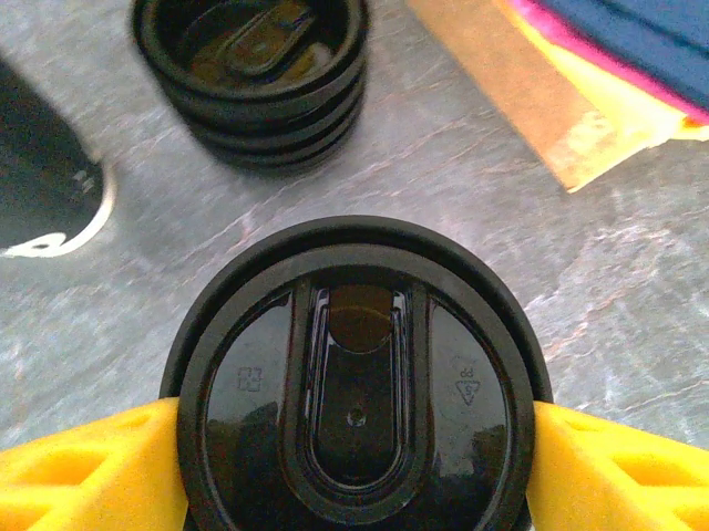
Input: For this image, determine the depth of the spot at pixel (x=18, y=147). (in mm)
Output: Around 142 millimeters
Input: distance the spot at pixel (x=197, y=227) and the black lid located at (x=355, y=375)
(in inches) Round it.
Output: Around 6 inches
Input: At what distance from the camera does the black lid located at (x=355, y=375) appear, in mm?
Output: Around 88 millimeters
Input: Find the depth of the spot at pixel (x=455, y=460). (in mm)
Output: Around 82 millimeters
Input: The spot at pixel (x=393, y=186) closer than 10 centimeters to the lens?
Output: No
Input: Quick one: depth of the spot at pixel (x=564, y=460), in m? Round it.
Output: Around 0.07 meters
